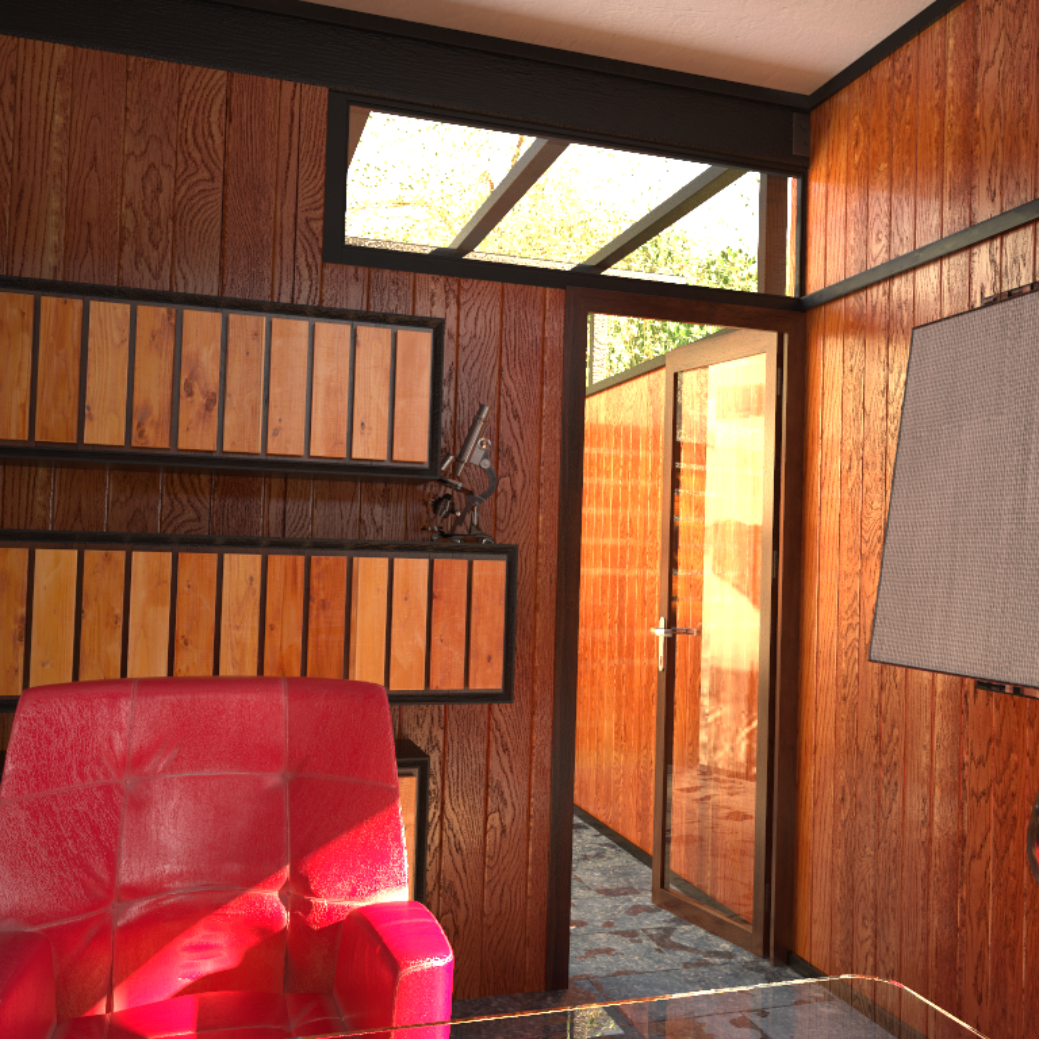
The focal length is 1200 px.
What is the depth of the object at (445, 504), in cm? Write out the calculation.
Opposite edges: (482, 403), (474, 542)
True size ≈ 34.9 cm
Size in pixels = sqrt((482 - 474)^2 + (542 - 403)^2) = 139 px
Distance = focal length * true size / size in pixels = 1200 * 34.9 / 139 = 301.3 cm
